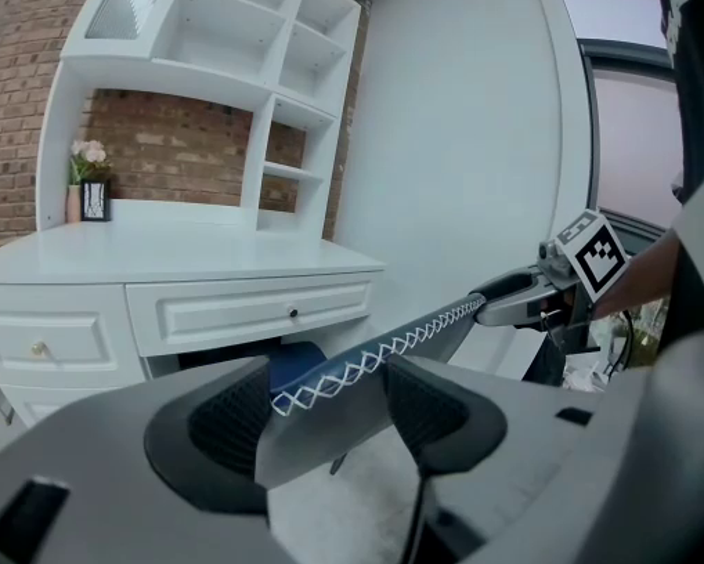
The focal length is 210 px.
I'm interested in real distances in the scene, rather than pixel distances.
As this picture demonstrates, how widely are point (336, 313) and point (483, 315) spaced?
0.373 meters

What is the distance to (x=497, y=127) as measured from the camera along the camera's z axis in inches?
21.80

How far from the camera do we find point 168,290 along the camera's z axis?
0.850 ft

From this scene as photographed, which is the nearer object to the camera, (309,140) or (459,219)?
(459,219)

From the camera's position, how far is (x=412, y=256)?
0.897 metres

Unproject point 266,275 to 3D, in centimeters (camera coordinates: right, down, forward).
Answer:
(-16.2, -1.0, 37.2)

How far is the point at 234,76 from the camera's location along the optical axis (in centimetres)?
38.8

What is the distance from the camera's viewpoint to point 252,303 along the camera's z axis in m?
0.373

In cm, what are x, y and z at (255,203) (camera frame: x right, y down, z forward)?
(-32.3, -26.1, 61.6)

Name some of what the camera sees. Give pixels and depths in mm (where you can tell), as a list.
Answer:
- blue seat [299, 362]
- white bench [166, 260]: 289 mm

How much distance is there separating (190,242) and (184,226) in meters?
0.257

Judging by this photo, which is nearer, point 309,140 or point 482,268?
point 482,268

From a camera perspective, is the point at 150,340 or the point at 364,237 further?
the point at 364,237

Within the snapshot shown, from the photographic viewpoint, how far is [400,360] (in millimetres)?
92

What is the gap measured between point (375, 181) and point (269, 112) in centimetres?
61.7

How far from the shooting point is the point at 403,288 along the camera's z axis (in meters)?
0.952

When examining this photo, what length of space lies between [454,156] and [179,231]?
1.011 m

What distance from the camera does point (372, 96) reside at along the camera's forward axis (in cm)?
90.6
